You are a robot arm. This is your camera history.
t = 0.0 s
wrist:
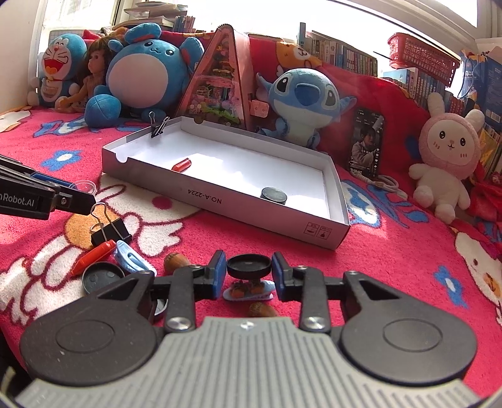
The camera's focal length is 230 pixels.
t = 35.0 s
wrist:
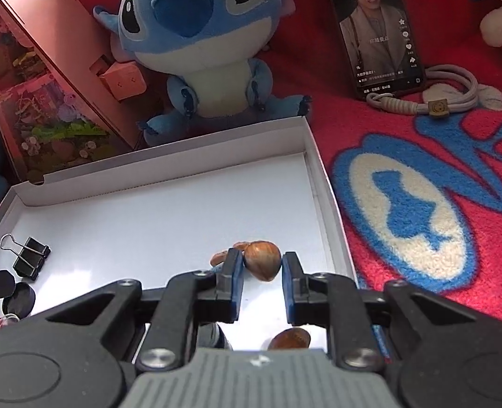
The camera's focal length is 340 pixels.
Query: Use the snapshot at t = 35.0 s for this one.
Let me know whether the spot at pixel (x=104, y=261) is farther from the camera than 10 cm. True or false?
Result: true
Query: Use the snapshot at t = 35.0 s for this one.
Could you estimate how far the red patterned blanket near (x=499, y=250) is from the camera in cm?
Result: 17.2 cm
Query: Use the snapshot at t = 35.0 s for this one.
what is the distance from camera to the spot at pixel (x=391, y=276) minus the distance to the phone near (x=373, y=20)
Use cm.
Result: -11.4 cm
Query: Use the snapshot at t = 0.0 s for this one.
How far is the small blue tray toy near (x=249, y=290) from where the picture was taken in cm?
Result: 16.3 cm
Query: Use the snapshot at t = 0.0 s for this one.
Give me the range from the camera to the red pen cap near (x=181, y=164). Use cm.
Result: 30.1 cm
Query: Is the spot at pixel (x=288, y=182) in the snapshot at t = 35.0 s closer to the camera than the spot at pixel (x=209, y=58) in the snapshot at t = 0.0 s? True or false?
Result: true
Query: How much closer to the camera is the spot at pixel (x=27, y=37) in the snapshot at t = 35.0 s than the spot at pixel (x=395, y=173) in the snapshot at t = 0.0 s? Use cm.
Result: 23.5 cm
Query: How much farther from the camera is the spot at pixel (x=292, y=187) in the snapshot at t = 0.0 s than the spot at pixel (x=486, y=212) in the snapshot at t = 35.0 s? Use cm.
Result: 14.7 cm
